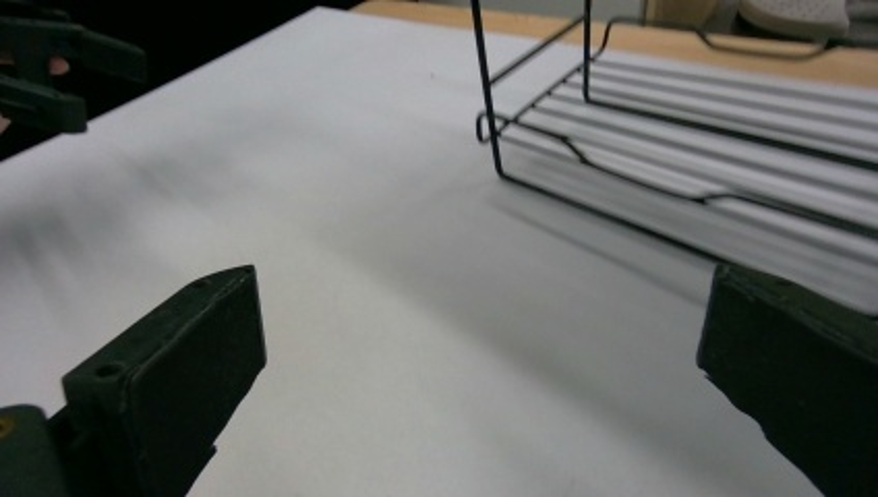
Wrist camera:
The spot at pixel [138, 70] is 3.4 in above the tabletop.
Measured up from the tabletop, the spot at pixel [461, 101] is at 0.0 in.
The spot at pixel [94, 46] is 4.3 in above the tabletop.
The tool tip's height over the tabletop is 3.9 in.
